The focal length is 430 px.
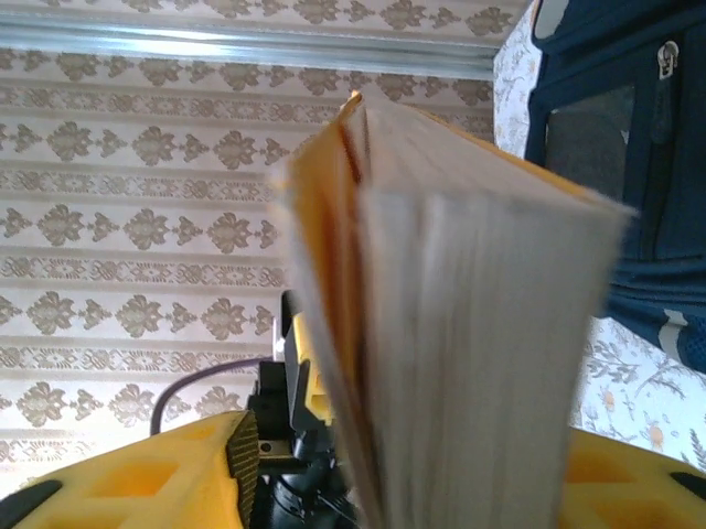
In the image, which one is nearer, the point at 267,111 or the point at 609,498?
the point at 609,498

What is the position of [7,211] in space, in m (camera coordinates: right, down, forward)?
(-0.562, -0.086, 0.685)

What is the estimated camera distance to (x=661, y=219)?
209 millimetres

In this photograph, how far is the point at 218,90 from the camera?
731mm

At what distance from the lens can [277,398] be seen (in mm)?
254

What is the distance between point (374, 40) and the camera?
72.3 cm

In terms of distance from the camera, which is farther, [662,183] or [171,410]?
[171,410]

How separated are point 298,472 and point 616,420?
0.299 meters

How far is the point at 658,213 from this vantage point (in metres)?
0.211

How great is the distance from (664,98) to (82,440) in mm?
817

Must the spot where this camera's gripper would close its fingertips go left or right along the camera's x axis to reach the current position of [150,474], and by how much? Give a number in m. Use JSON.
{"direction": "left", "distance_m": 0.036}

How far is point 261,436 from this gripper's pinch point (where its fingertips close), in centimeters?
16.7

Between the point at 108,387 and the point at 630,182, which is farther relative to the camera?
the point at 108,387

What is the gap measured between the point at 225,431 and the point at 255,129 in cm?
71.7

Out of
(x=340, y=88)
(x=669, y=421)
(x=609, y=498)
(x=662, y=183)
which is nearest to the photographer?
(x=609, y=498)

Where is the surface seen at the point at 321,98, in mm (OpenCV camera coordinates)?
(-60, -286, 743)

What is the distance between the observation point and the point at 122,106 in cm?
71.6

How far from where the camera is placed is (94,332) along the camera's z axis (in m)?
0.679

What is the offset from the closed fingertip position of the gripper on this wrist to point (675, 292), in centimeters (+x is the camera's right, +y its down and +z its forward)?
(15.5, -2.2, 11.6)

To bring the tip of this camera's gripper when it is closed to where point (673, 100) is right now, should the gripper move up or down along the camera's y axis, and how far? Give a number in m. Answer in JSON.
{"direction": "up", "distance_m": 0.113}

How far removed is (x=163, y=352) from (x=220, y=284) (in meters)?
0.138

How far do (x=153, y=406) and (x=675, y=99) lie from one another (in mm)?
734

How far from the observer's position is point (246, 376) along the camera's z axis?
0.682 meters

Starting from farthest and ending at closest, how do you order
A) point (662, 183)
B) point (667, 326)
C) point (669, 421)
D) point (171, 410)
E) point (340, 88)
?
point (340, 88) → point (171, 410) → point (669, 421) → point (667, 326) → point (662, 183)

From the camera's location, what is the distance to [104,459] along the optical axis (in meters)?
0.069

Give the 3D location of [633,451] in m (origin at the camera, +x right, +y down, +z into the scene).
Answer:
(0.045, 0.030, 0.069)

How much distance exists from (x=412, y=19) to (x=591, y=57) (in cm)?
49.3
